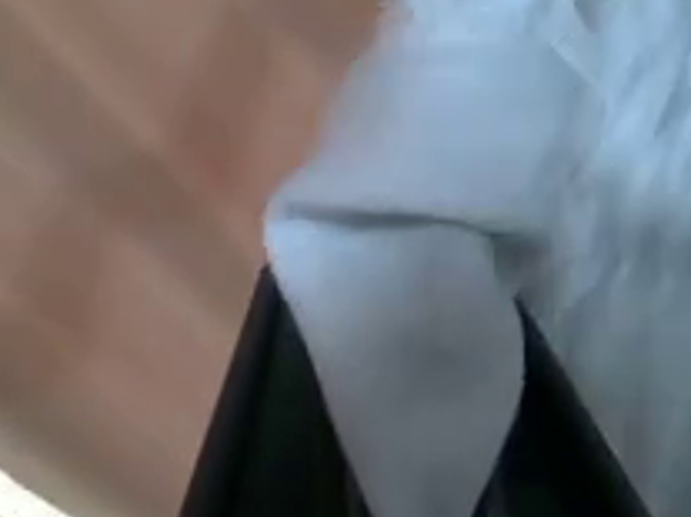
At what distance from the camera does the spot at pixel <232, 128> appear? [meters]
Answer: 0.800
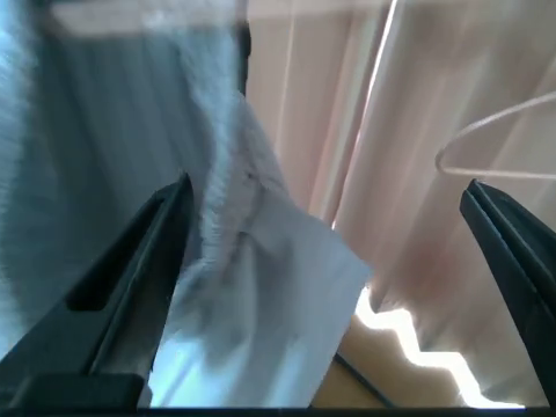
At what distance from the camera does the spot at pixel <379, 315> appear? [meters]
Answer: 1.130
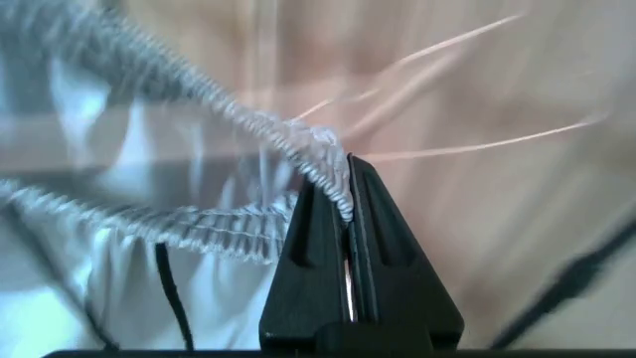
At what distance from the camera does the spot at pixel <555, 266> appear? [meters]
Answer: 0.693
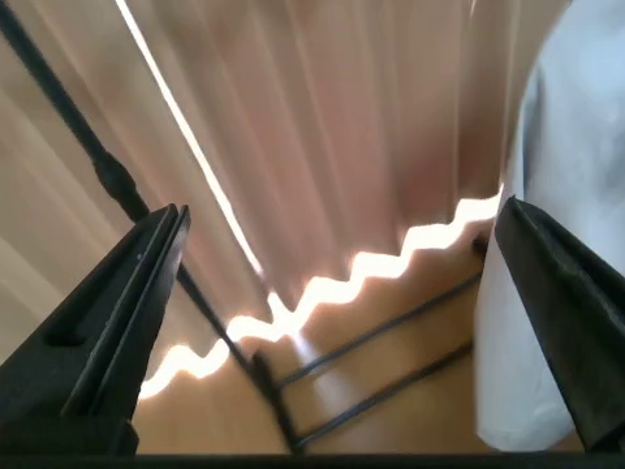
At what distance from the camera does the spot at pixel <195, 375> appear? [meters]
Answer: 1.216
